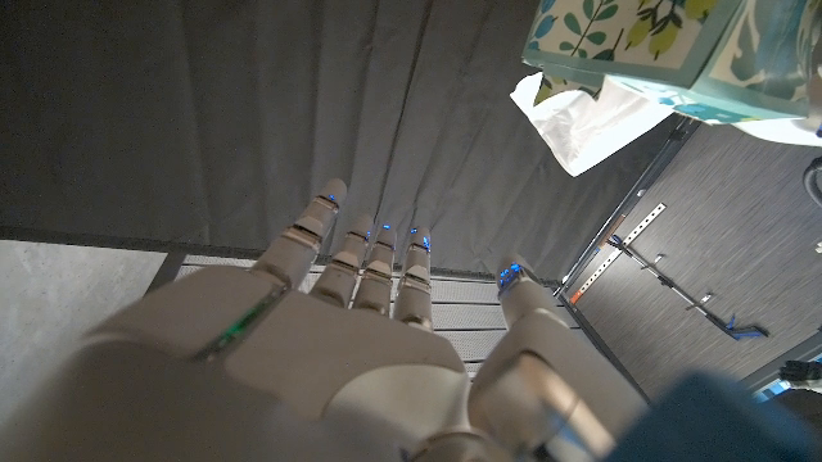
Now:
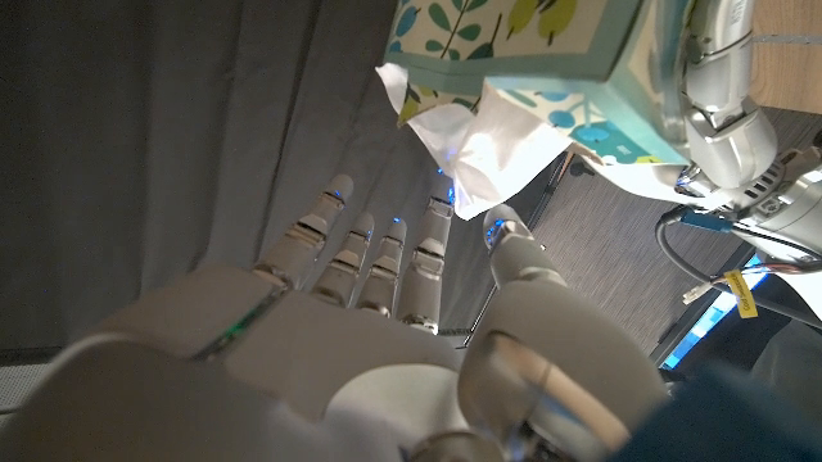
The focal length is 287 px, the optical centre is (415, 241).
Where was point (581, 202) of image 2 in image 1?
[728, 150]
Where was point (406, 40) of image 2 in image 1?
[543, 41]
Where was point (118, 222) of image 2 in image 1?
[297, 167]
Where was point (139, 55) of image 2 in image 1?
[312, 39]
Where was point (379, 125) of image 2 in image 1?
[484, 76]
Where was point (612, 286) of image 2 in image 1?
[756, 256]
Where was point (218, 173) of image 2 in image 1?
[358, 128]
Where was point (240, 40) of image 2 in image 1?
[378, 13]
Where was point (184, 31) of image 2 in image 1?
[341, 14]
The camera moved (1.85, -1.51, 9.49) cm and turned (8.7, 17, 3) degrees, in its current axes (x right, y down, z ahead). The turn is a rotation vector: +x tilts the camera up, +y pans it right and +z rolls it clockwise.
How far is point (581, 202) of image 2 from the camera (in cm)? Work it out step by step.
Same point in image 1: (728, 150)
Lens distortion: small
Corrected for the turn = (728, 150) rotated by (-8.7, -17, -3) degrees = (575, 200)
Parallax in x = 575 - 581 = -6 px, too small to triangulate
Depth by eye ≈ 198.3 cm
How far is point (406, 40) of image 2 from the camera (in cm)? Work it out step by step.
Same point in image 1: (543, 41)
Lens distortion: small, but non-square pixels can throw off triangulation
Depth by eye ≈ 12.0 cm
